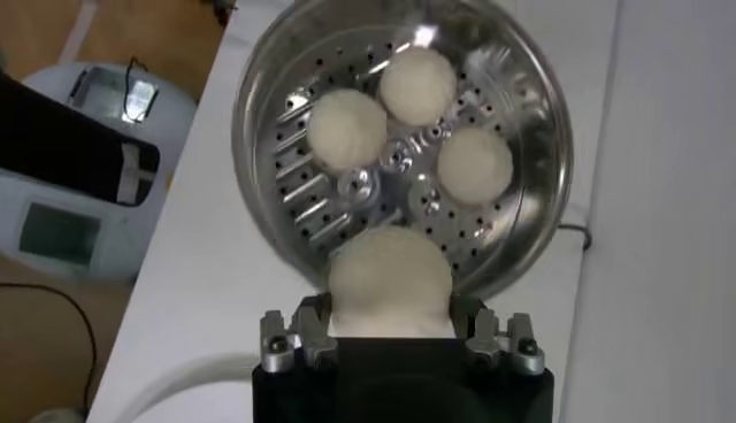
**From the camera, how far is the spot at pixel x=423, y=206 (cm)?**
Approximately 38.2 centimetres.

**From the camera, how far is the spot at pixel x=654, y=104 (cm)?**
Approximately 51.5 centimetres.

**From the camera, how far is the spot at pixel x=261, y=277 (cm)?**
Approximately 48.7 centimetres.

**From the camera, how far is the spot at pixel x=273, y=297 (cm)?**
Approximately 48.6 centimetres.

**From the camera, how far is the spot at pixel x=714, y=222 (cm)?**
Approximately 39.4 centimetres.

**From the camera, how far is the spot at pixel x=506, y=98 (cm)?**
Approximately 39.7 centimetres.

